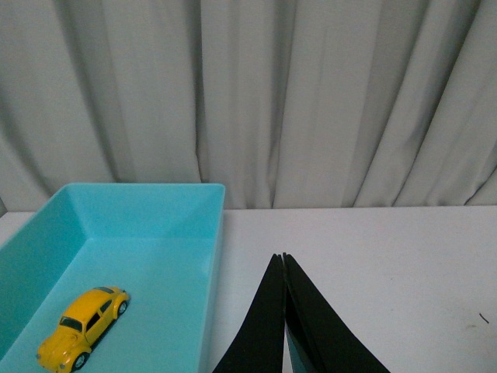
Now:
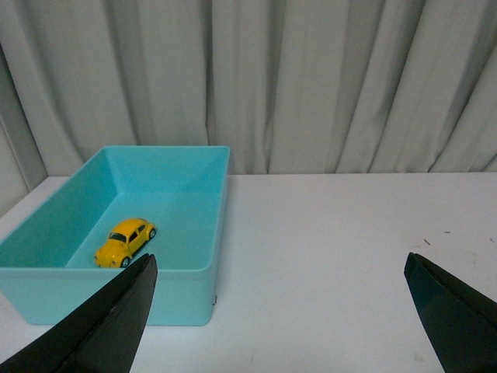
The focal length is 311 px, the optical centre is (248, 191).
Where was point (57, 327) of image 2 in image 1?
on the gripper
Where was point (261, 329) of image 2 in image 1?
hidden
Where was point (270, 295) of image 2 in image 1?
hidden
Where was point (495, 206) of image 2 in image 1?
out of view
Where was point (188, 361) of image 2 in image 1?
out of view
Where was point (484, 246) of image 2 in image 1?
out of view
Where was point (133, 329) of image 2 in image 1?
on the gripper
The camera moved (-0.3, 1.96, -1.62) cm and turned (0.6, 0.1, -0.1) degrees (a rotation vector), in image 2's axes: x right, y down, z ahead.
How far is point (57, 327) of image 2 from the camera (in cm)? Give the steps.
Match in image 1: it moves with the camera, so can't triangulate
Depth by eye ≈ 6.8 cm
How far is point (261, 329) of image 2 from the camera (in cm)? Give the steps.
Match in image 1: hidden, so can't triangulate
Depth by eye ≈ 36.7 cm
